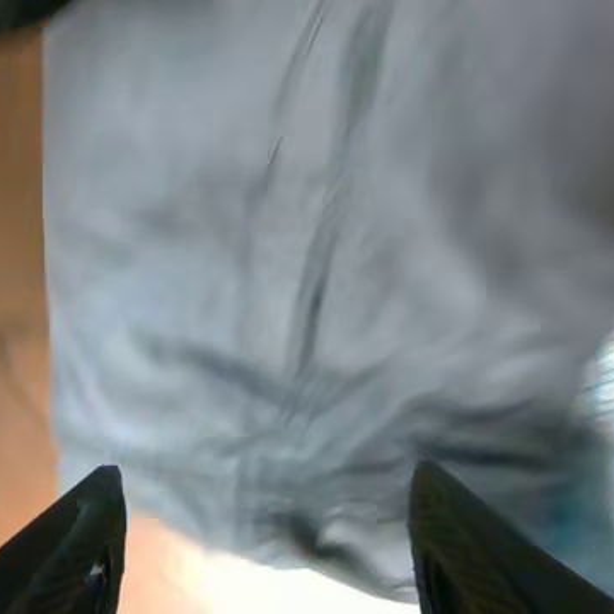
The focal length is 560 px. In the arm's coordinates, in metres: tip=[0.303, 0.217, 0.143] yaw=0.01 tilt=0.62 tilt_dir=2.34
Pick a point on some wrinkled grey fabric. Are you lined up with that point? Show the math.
Wrinkled grey fabric: at (364, 179)
Spot straight below the gripper: (426, 391)
Gap right in the image ≈ -0.026 m
Gap up in the image ≈ 0.091 m
Image right, in the arm's axes = (cos(yaw), sin(yaw)) = (cos(0.01), sin(0.01)) = (1.000, 0.010)
Image up, in the arm's axes = (-sin(yaw), cos(yaw)) = (-0.010, 1.000)
Move = gap right · image right + gap up · image up = -0.026 · (1.000, 0.010) + 0.091 · (-0.010, 1.000) = (-0.027, 0.091) m
New position = tip + move = (0.303, 0.217) + (-0.027, 0.091) = (0.276, 0.308) m
Distance to move = √((-0.027)² + 0.091²) = 0.095 m
Lined up (within 0.02 m)? 0.095 ≥ 0.02, so no
